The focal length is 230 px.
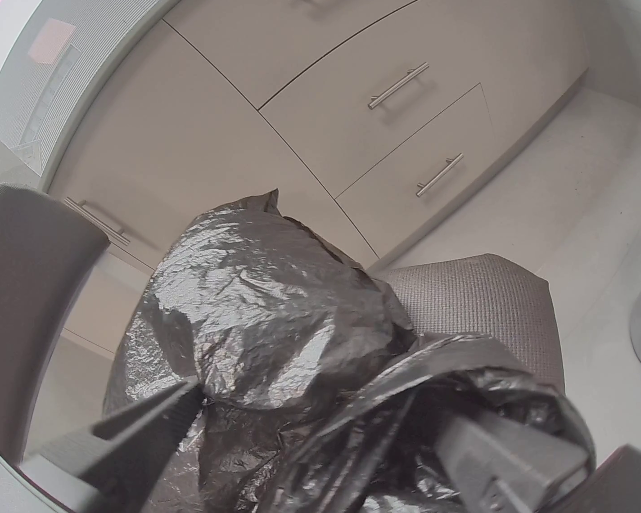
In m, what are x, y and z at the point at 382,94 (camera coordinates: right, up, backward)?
(0.118, 0.298, -0.375)

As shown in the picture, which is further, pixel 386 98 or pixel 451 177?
pixel 451 177

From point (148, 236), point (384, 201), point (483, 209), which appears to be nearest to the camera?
point (148, 236)

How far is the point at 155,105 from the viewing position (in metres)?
0.272

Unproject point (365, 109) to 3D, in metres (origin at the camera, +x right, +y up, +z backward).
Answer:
(0.085, 0.269, -0.385)

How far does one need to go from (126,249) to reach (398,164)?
585 millimetres

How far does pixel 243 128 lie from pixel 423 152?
1.228 feet

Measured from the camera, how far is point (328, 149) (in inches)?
16.08

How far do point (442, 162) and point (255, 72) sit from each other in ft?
1.440

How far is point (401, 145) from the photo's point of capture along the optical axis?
1.465ft

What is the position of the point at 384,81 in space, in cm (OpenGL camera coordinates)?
(12.2, 32.1, -36.4)

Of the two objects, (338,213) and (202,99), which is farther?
(338,213)

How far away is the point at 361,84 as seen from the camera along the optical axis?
358 mm

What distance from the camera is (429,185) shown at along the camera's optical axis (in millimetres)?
506

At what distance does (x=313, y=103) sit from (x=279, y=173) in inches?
5.43

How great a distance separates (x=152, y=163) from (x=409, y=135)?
0.489 meters

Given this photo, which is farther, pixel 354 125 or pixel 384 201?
pixel 384 201

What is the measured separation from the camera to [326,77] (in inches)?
13.19

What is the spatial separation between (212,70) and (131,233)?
1.074ft

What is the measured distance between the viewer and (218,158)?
13.98 inches

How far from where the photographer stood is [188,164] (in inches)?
13.48

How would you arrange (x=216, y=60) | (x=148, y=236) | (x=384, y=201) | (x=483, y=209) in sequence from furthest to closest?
(x=483, y=209) → (x=384, y=201) → (x=148, y=236) → (x=216, y=60)

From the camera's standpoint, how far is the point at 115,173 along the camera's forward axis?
0.299 m
